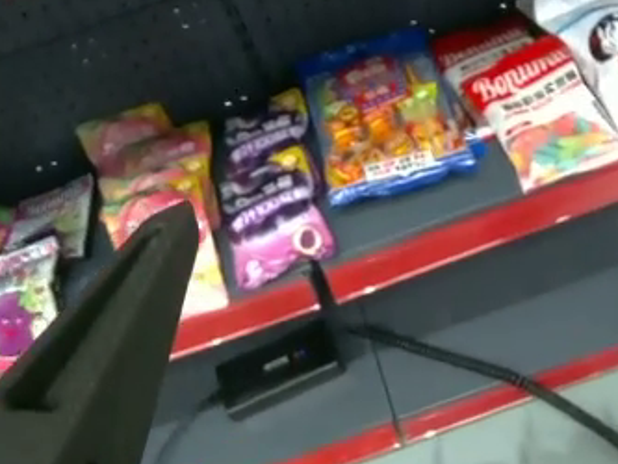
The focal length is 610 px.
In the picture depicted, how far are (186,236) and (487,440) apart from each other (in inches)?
38.09

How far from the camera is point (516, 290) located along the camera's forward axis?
990 millimetres

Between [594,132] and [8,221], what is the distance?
0.720 meters

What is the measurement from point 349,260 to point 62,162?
442mm

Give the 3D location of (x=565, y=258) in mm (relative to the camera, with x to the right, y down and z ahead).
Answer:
(436, 47, 995)

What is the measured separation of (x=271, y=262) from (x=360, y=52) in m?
0.300

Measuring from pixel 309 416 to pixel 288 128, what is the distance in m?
0.477

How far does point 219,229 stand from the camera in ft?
2.365

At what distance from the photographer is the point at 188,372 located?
108.2cm

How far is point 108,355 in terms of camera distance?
0.091 meters

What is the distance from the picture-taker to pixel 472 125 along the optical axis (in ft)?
2.258

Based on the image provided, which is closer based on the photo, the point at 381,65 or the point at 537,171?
the point at 537,171

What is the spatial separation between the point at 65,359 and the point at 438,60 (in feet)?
2.442

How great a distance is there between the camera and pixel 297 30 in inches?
30.39

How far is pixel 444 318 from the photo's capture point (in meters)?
1.001

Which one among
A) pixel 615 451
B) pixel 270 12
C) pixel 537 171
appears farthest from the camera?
pixel 615 451

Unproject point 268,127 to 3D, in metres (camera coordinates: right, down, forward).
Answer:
(-0.046, -0.127, 0.778)

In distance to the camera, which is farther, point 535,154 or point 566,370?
point 566,370

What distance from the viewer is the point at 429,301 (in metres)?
1.022

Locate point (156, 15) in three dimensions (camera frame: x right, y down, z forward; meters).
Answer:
(-0.167, -0.242, 0.732)

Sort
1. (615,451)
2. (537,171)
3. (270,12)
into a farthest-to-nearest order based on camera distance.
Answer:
1. (615,451)
2. (270,12)
3. (537,171)

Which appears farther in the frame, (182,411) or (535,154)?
(182,411)

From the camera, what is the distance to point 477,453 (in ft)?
3.165
